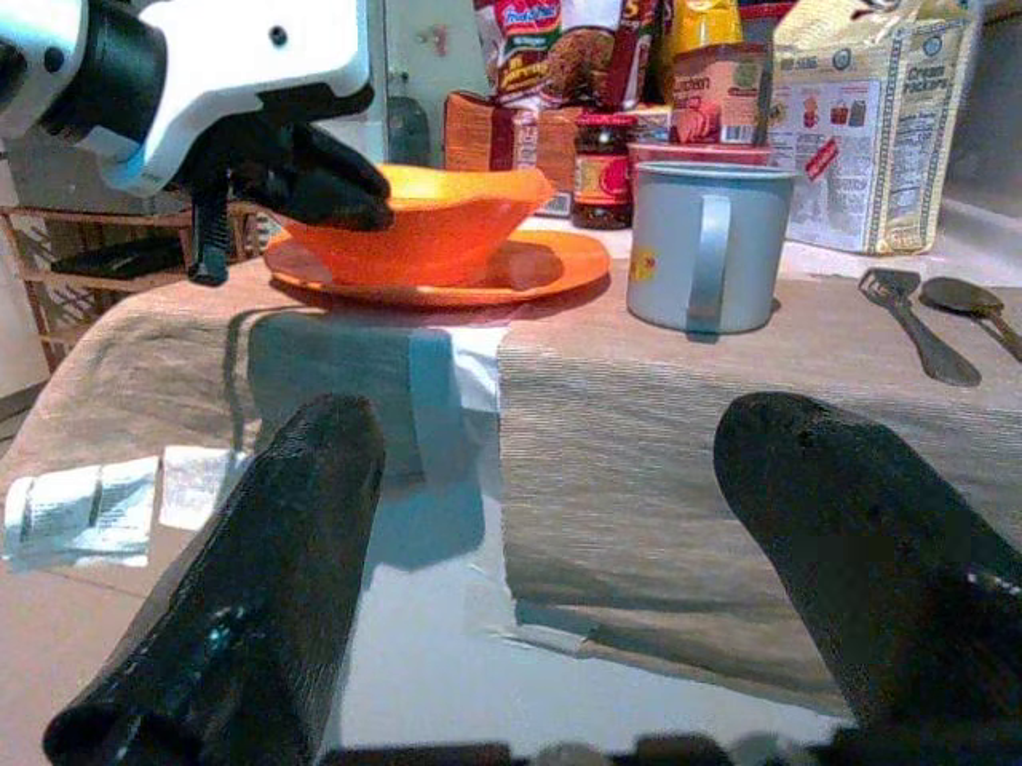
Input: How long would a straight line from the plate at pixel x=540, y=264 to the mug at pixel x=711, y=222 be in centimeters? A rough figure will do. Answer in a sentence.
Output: The 3D distance between the plate at pixel x=540, y=264 and the mug at pixel x=711, y=222 comes to 13 centimeters.
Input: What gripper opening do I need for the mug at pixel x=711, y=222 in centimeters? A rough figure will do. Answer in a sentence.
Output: From the image, the width of the mug at pixel x=711, y=222 is estimated at 7 centimeters.
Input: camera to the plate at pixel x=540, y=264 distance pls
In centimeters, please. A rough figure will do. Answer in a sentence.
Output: The plate at pixel x=540, y=264 is at a depth of 40 centimeters.
